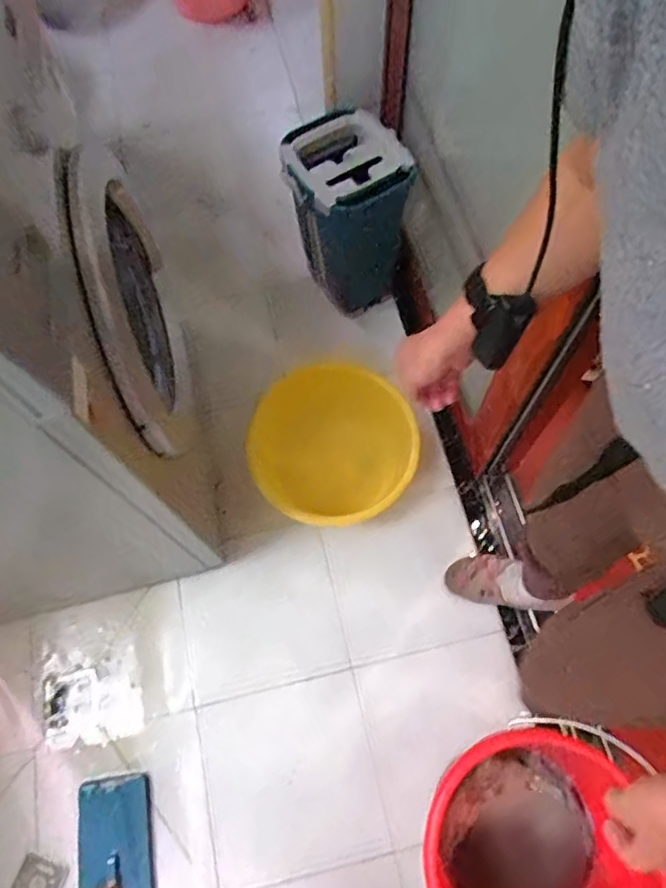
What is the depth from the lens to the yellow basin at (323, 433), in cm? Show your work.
Opposite edges: (246, 442), (421, 442)
Physical span across the line of sight ≈ 34.6 cm
Span in the image = 421 − 246 = 175 px
Focal length ≈ 590 px
Depth = focal length × physical span / span in the image = 590 × 34.6 / 175 = 116.7 cm
